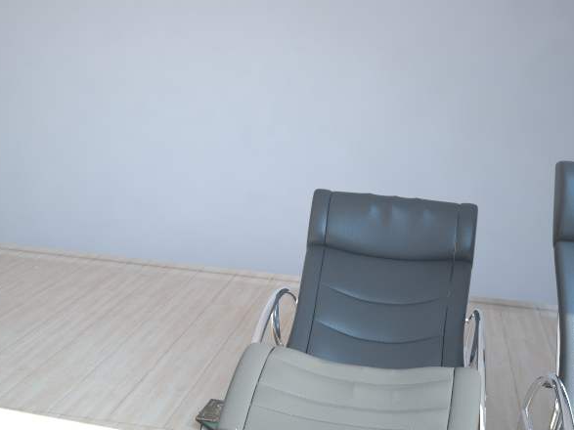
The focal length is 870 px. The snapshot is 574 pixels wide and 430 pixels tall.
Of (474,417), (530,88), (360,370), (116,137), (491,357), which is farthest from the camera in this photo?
(116,137)

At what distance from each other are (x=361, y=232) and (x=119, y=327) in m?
1.65

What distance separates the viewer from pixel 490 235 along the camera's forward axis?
5.51m

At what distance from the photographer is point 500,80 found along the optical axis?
531 cm

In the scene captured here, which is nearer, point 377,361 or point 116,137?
point 377,361

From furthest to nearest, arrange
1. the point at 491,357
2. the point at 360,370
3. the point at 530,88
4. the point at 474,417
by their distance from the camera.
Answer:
the point at 530,88 > the point at 491,357 > the point at 360,370 > the point at 474,417

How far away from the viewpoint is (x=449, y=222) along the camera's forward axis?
3737 millimetres

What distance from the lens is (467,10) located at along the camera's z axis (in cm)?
527

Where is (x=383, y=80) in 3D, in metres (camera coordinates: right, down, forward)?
(0.61, -0.85, 5.44)

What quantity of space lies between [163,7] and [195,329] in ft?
7.07

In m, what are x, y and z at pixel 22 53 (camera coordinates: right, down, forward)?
(-1.76, -1.08, 5.83)

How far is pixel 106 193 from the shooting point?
19.4 ft

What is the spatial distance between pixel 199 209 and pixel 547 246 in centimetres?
227

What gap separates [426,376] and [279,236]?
3328mm

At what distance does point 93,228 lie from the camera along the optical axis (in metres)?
5.99

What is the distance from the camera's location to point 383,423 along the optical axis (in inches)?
86.8

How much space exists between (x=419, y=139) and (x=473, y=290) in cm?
105

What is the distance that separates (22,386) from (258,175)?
2.28m

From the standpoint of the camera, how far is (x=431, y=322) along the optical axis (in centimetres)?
344

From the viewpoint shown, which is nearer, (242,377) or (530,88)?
(242,377)

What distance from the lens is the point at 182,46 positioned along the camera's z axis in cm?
563

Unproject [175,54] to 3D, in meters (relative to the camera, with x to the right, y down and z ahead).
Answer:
(-0.72, -1.05, 5.65)
